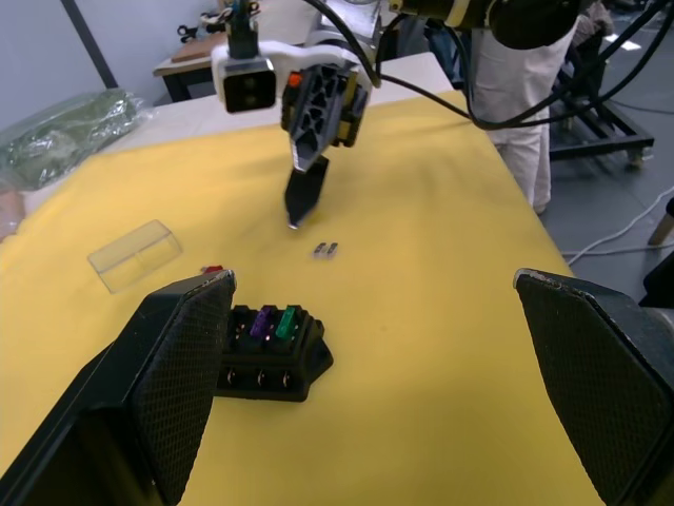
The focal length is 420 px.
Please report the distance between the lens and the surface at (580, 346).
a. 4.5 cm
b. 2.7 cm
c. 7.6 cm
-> c
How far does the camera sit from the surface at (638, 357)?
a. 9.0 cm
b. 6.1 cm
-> b
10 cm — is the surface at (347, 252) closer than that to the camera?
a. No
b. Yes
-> a
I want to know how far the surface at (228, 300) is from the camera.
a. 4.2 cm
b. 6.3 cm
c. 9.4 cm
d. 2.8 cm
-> c
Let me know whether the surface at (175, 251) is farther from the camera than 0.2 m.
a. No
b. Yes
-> b
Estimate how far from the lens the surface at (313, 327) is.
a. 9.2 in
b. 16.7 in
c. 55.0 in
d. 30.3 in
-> a
